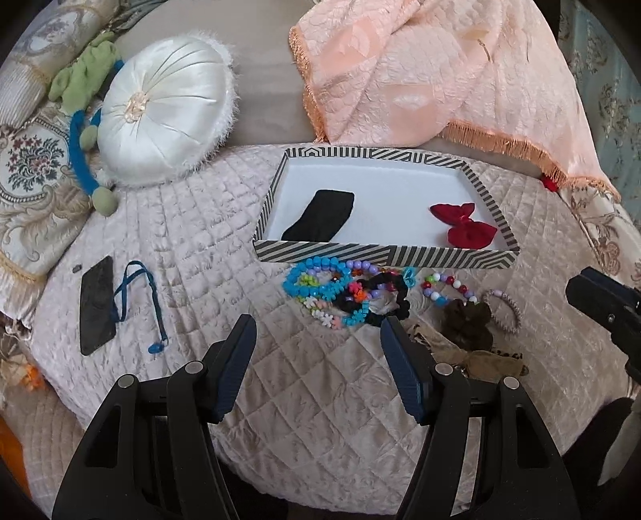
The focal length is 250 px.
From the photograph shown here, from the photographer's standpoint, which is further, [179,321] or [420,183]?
[420,183]

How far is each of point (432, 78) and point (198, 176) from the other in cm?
51.3

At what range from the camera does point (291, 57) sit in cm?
39.7

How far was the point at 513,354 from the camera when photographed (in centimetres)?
17.3

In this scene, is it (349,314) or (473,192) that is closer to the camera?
(349,314)

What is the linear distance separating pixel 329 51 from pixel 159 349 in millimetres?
561

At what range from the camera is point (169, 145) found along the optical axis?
0.376 meters

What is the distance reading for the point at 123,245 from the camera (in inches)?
12.67

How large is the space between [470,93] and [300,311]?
1.719 feet

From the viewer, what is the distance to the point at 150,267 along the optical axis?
0.270 m

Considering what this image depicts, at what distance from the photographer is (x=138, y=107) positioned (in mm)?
339

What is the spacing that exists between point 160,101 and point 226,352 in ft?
1.692

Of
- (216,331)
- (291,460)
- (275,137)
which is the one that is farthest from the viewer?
(275,137)

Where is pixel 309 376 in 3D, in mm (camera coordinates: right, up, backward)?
(-6, -98, -197)

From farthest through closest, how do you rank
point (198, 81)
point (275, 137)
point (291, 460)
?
point (275, 137) > point (198, 81) > point (291, 460)

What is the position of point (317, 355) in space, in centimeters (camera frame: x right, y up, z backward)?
(0.0, -8.3, -20.9)

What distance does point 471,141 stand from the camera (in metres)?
0.416

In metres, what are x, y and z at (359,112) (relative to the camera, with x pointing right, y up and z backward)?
(0.090, 0.317, -0.449)

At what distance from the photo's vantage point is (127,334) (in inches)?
8.66

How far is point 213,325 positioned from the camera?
0.756 feet

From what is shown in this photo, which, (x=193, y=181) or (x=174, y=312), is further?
(x=193, y=181)

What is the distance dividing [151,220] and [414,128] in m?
0.532

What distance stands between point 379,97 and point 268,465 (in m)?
0.599
